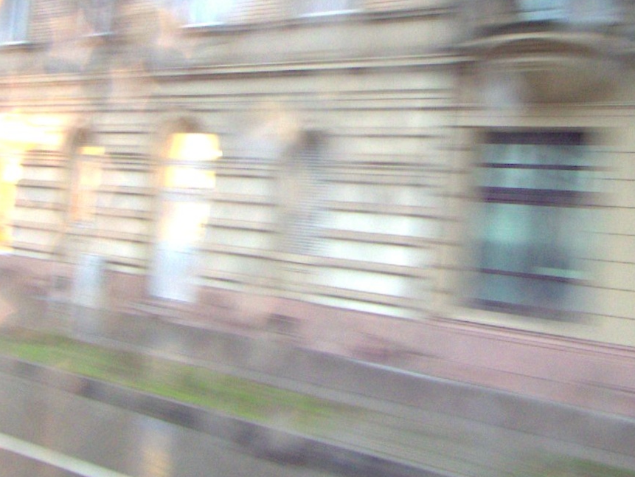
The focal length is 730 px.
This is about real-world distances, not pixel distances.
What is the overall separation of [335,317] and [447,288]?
2.00 m

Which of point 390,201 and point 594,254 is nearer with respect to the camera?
point 594,254

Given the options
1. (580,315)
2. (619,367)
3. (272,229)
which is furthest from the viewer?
(272,229)

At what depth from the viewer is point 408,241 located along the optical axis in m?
10.9

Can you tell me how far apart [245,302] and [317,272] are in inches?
56.3

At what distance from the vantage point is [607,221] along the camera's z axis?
30.0 ft

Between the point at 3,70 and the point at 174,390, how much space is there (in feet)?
40.0

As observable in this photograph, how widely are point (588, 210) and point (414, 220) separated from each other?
2.51m

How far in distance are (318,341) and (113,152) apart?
618 cm

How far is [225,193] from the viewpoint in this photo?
1321 cm

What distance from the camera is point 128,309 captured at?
14192mm

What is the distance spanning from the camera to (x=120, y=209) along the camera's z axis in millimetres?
14772

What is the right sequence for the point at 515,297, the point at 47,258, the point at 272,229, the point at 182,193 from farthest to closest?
the point at 47,258, the point at 182,193, the point at 272,229, the point at 515,297

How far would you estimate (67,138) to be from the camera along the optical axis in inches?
630

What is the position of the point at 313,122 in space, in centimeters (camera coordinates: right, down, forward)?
(-5, -183, 1220)

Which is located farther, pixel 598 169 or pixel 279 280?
pixel 279 280

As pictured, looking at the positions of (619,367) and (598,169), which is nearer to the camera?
(619,367)

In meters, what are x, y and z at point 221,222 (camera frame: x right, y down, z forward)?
(-1.69, -0.26, 13.14)

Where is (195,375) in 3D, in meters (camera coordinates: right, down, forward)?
(-1.48, 1.60, 8.86)

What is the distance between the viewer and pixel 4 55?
17495 mm

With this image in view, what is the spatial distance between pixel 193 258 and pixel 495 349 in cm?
661

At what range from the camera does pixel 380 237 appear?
11.2 meters

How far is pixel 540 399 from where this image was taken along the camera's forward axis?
927 cm
